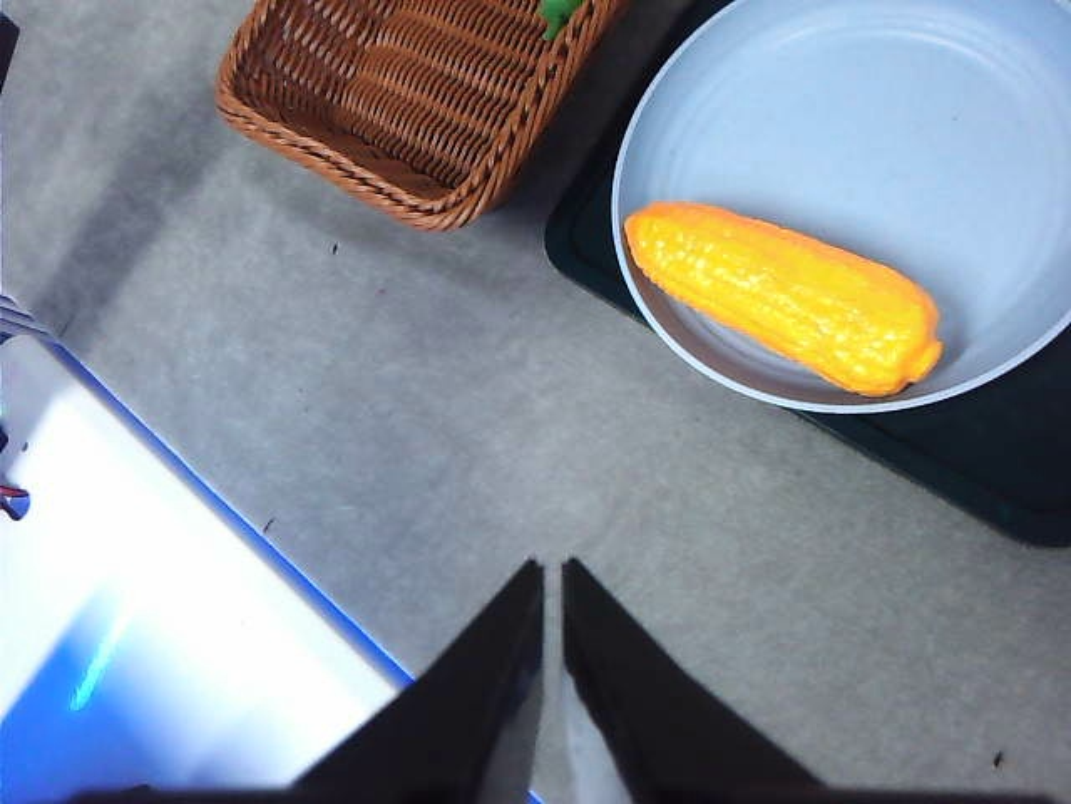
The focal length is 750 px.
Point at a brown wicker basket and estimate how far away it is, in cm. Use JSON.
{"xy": [394, 92], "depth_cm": 43.0}
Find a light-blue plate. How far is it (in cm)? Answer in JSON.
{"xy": [871, 101], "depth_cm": 33.4}
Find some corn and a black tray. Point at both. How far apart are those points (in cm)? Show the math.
Corn: pixel (782, 297), depth ≈ 29.2 cm
Black tray: pixel (988, 471), depth ≈ 29.0 cm
Offset across the image ≈ 10.3 cm
Depth offset = 29.2 - 29.0 = 0.2 cm
Total distance = √(offset across the image² + depth offset²) = √(10.3² + 0.2²) = 10.3 cm
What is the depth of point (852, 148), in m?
0.334
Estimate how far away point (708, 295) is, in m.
0.311
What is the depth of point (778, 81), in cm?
35.1
